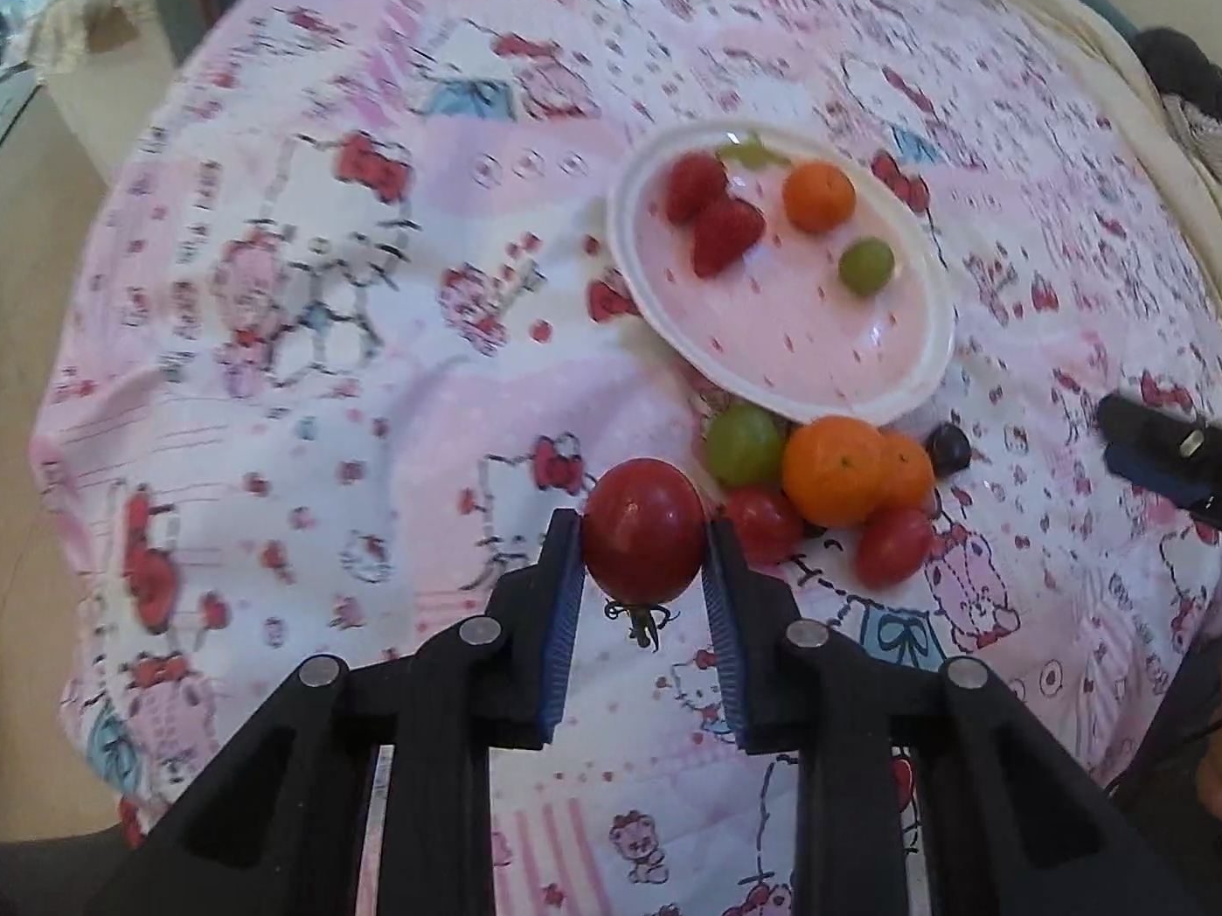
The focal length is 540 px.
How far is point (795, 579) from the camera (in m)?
0.199
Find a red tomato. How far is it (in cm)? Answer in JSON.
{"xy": [642, 529], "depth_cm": 11.0}
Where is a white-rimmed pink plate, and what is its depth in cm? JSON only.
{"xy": [927, 288], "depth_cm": 27.9}
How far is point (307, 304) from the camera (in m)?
0.203
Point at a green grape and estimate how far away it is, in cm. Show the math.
Location: (745, 443)
Edge pixels: (736, 488), (752, 403)
Size in the image = √((752 − 736)² + (488 − 403)²) = 86 px
True size ≈ 3.4 cm
Depth = focal length × true size ÷ size in the image = 540 × 3.4 ÷ 86 = 21.3 cm
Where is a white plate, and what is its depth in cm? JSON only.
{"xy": [927, 350], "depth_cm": 25.9}
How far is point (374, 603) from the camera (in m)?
0.160
